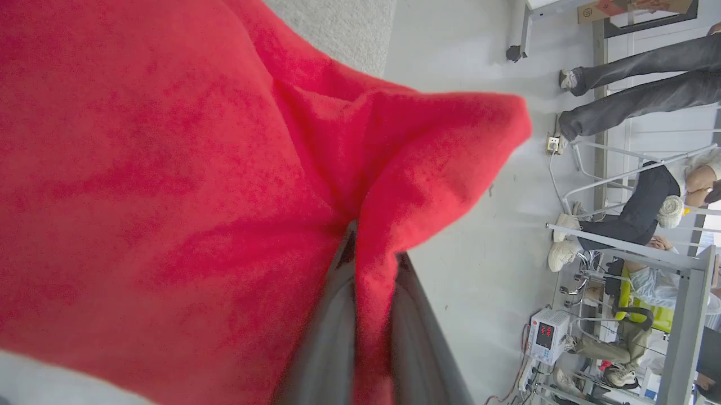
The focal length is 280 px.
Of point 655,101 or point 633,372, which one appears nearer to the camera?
point 655,101

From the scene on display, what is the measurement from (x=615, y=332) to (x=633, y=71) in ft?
6.798

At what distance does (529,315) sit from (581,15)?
1.914 m

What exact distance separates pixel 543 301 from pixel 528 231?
67.0 centimetres

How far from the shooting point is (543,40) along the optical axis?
1319 mm

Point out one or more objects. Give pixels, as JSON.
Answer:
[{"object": "red shirt", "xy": [169, 168]}]

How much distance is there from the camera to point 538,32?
1275 mm

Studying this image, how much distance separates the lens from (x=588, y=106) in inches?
57.17

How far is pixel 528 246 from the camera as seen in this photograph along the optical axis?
4.837 ft

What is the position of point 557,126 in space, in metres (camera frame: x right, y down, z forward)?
(1.102, -0.427, 1.540)

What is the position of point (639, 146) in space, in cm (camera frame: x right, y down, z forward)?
(242.1, -48.9, 234.3)

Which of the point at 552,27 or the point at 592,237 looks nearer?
the point at 552,27

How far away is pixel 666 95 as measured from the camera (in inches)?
49.27

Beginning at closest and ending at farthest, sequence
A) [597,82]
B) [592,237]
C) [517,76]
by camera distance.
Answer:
[517,76]
[597,82]
[592,237]

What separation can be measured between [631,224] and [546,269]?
612 millimetres

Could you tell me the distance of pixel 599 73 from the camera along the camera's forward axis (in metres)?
1.443

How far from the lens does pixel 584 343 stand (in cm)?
222.9

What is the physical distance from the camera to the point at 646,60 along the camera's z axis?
129.2 centimetres
